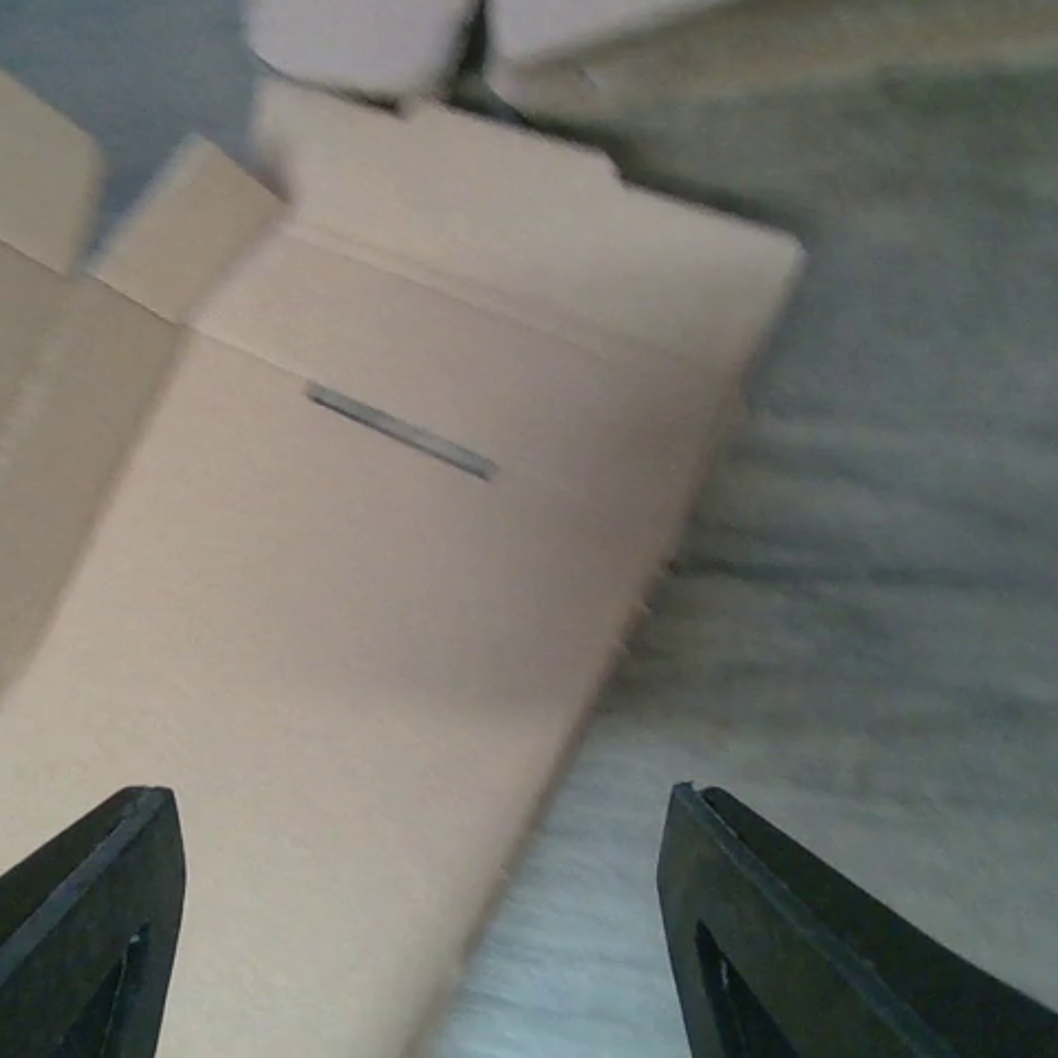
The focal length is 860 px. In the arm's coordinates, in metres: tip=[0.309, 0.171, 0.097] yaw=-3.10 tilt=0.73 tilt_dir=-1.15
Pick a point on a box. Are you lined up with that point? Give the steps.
Box: at (276, 516)
Spot straight below the gripper: (551, 789)
Error right in the picture ≈ -0.063 m
Error up in the picture ≈ 0.061 m
Picture right, in the arm's axes = (cos(yaw), sin(yaw)) = (cos(-3.10), sin(-3.10)) = (-0.999, -0.042)
Picture up, in the arm's axes = (-sin(yaw), cos(yaw)) = (0.042, -0.999)
Move = error right × picture right + error up × picture up = -0.063 × (-0.999, -0.042) + 0.061 × (0.042, -0.999) = (0.065, -0.058) m
Target = tip + move = (0.309, 0.171) + (0.065, -0.058) = (0.374, 0.113) m
Length of the move = √(0.065² + (-0.058)²) = 0.087 m
Lined up (within 0.02 m)? 0.087 ≥ 0.02, so no
